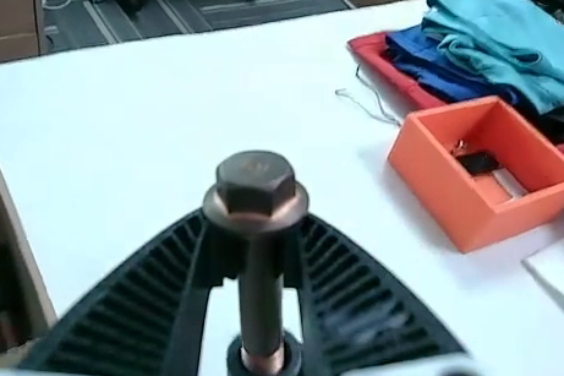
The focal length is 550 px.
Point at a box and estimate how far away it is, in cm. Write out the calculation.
Position in the image: (472, 207)
Endpoints: (421, 111), (536, 226)
Apparent size = sqrt((536 - 421)^2 + (226 - 111)^2) = 163 px
Real size ≈ 12.2 cm
Depth = focal length * real size / apparent size = 550 * 12.2 / 163 = 41.2 cm
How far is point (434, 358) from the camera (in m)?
0.080
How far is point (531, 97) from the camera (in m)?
0.472
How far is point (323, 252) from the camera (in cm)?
10.8
